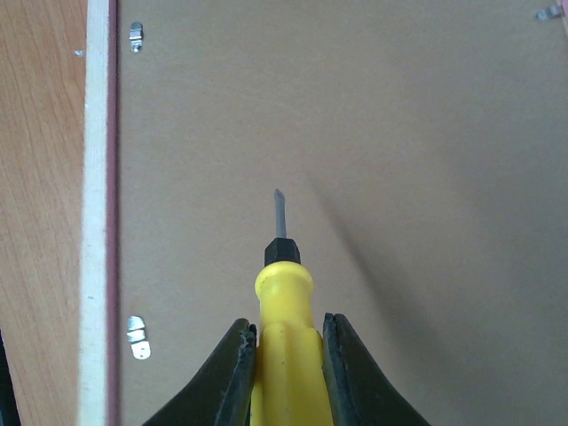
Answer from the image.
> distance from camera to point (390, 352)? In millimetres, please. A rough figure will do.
200 mm
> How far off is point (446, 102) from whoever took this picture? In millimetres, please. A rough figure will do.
229 mm
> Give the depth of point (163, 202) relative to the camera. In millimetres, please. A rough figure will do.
224 mm
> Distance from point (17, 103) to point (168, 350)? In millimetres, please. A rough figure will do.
203 mm
